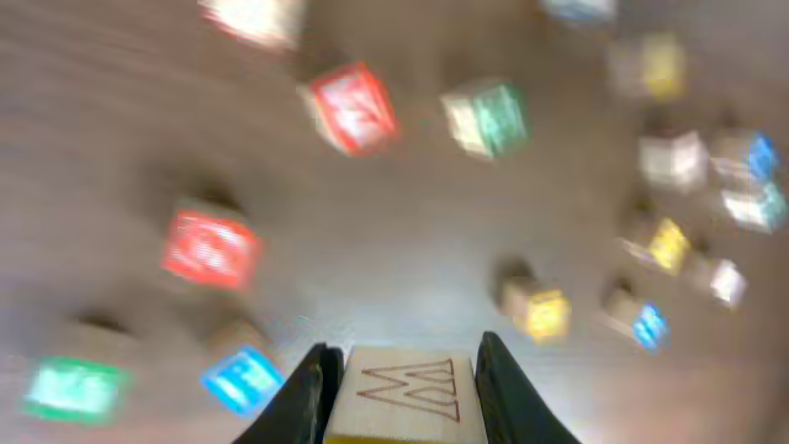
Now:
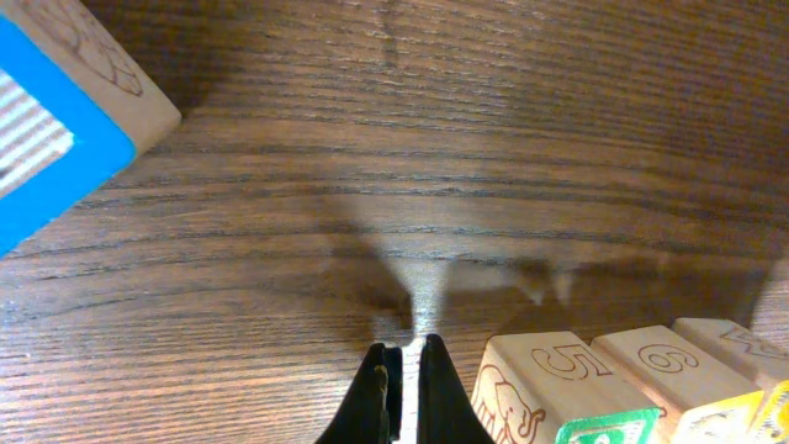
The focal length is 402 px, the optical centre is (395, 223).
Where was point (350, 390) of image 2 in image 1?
on the gripper
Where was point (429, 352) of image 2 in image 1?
on the gripper
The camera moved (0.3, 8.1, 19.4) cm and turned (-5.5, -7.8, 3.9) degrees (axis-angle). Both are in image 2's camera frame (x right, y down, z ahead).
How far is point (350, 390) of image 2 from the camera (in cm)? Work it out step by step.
In image 1: it moves with the camera, so can't triangulate
Estimated depth ≈ 7.0 cm
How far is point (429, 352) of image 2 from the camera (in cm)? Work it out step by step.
In image 1: it moves with the camera, so can't triangulate
Estimated depth ≈ 8.5 cm
